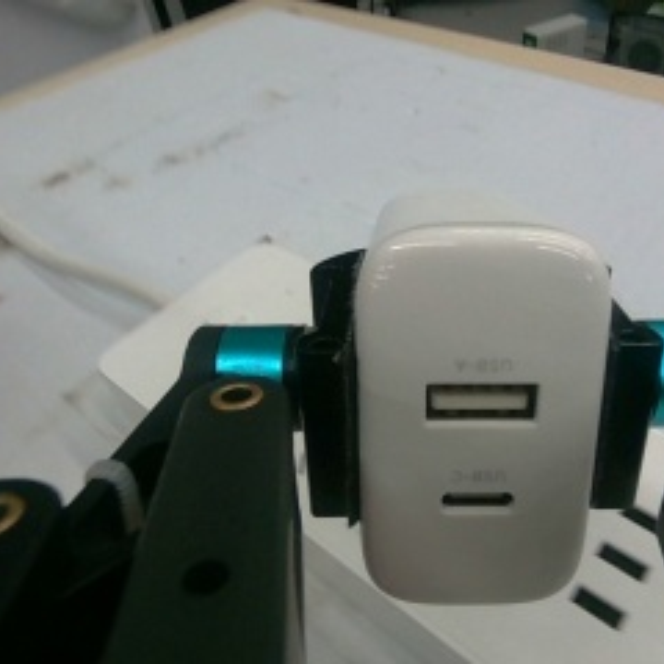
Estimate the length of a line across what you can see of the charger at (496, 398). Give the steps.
Real size: about 3.3 cm
Edges: (358, 398), (601, 398)
Size in the image = 601 - 358 = 243 px
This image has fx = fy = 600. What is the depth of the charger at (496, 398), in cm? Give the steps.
Distance from the camera = focal length * real size / size in the image = 600 * 3.3 / 243 = 8.1 cm
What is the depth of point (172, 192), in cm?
35.6
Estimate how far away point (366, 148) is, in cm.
37.2
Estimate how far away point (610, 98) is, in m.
0.394
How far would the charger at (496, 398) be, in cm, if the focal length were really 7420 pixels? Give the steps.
Distance from the camera = focal length * real size / size in the image = 7420 * 3.3 / 243 = 100.8 cm
